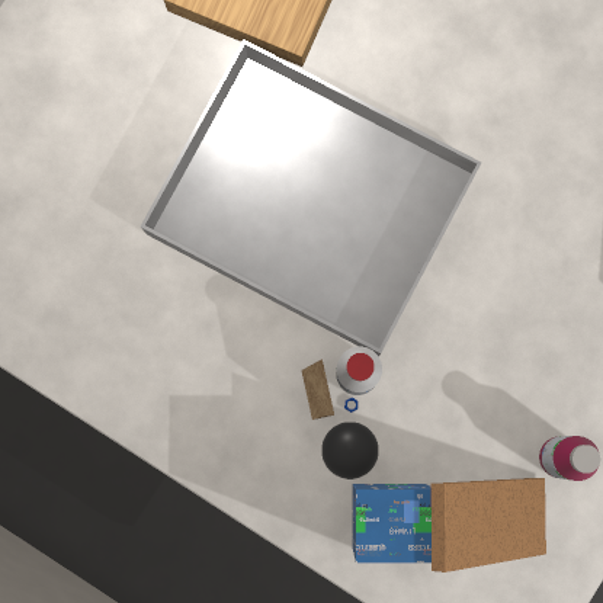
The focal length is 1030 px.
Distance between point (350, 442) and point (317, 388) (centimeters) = 7.3 centimetres
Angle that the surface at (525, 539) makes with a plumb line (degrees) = 39 degrees
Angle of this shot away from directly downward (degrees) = 8 degrees
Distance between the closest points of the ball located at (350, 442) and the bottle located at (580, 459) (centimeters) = 19.3 centimetres
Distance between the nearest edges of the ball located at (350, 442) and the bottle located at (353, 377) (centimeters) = 3.2 centimetres
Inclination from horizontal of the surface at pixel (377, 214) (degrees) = 0 degrees
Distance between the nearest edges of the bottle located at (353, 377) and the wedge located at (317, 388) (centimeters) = 1.3 centimetres
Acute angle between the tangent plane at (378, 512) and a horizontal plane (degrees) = 0 degrees
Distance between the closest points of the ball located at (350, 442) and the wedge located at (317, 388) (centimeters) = 1.2 centimetres
